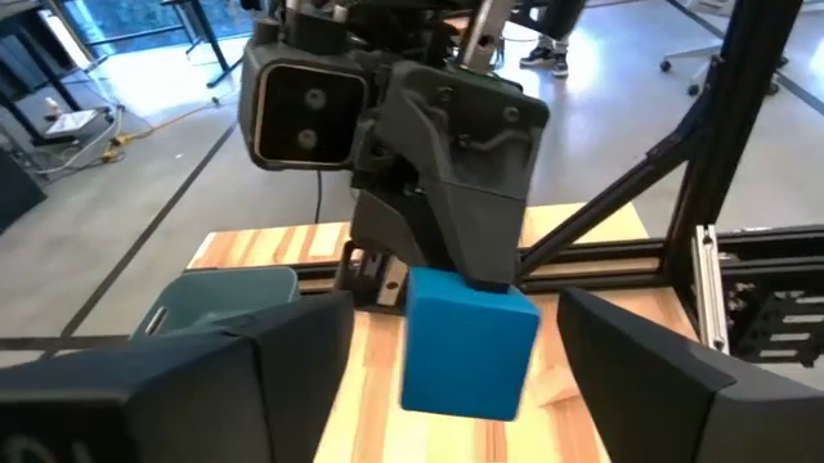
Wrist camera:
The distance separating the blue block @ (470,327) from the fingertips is 0.4 inches.
